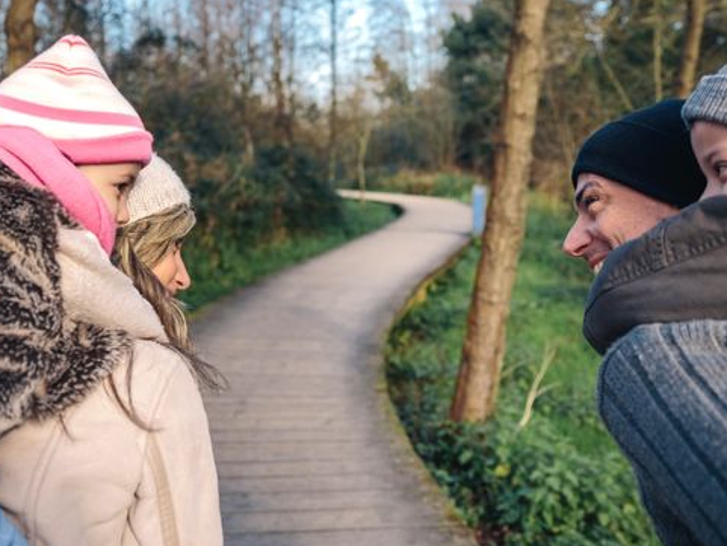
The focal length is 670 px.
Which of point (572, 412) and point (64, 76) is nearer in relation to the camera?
point (64, 76)

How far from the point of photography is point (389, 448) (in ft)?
15.2

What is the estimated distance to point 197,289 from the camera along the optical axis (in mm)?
10437

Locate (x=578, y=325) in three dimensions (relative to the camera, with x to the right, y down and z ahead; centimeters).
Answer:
(333, 82, 1043)

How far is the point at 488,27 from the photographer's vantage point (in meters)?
30.6

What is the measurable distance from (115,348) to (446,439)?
178 inches

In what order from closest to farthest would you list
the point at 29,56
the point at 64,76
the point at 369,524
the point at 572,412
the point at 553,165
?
the point at 64,76 → the point at 369,524 → the point at 29,56 → the point at 572,412 → the point at 553,165

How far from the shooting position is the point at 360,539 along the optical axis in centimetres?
343

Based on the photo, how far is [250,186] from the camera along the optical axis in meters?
14.1

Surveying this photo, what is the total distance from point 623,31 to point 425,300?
214 inches

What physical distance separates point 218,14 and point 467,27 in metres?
16.1

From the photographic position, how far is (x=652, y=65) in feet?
44.0

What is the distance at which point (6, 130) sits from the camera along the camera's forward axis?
1.19m

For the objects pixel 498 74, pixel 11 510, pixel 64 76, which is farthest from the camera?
pixel 498 74

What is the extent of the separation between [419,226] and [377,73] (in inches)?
699

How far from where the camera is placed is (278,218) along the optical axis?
51.6ft

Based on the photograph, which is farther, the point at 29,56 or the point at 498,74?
the point at 498,74

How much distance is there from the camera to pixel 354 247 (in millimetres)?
15520

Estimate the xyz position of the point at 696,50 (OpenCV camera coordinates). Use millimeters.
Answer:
(4130, -2758, 8361)

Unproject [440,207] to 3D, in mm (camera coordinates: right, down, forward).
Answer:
(3007, -2531, 26255)

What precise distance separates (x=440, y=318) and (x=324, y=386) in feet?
15.0

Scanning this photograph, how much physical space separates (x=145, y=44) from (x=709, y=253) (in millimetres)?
13825

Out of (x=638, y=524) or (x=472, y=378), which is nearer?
(x=638, y=524)
